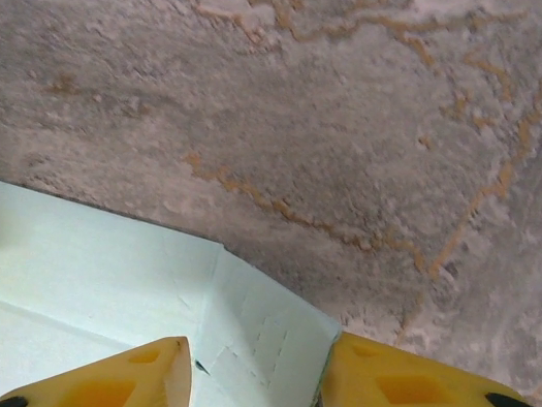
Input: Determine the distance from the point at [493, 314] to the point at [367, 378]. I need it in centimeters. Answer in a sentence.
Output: A straight line from the point at [493, 314] to the point at [367, 378] would be 5.6 cm long.
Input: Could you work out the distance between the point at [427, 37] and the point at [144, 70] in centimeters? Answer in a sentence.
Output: A straight line from the point at [427, 37] to the point at [144, 70] would be 7.7 cm long.
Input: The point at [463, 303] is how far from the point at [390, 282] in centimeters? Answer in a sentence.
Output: The real-world distance between the point at [390, 282] and the point at [463, 303] is approximately 1.9 cm.
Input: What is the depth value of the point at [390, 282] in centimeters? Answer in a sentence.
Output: The point at [390, 282] appears at a camera distance of 11.0 cm.
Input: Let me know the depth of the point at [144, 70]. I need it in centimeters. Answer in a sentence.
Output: From the viewpoint of this photo, the point at [144, 70] is 11.4 cm away.
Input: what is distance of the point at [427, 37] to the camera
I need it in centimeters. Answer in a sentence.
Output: The photo places the point at [427, 37] at a depth of 10.2 cm.
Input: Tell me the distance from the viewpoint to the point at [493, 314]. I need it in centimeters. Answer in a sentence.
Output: In this image, the depth of the point at [493, 314] is roughly 10.7 cm.
